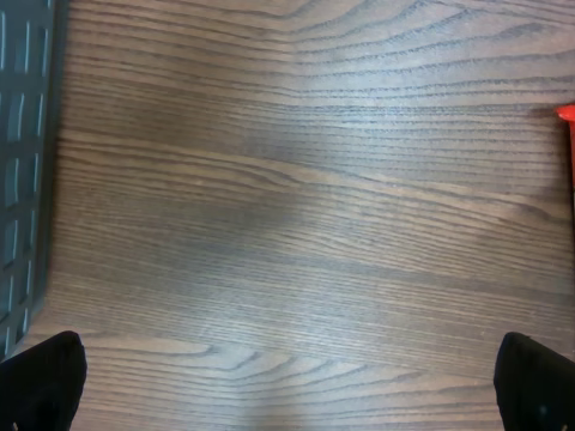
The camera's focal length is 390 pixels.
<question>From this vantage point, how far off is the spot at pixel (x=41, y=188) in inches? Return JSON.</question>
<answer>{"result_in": 10.6}</answer>
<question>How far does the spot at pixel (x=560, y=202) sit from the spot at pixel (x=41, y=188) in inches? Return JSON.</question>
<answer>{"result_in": 15.1}</answer>
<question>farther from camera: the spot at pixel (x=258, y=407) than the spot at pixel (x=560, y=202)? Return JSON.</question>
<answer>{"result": true}</answer>
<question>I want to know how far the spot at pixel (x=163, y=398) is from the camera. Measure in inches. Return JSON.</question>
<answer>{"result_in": 13.4}</answer>
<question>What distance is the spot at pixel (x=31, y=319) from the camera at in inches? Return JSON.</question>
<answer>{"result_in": 11.7}</answer>
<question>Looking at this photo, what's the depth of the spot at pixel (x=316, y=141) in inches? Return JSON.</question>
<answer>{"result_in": 11.2}</answer>
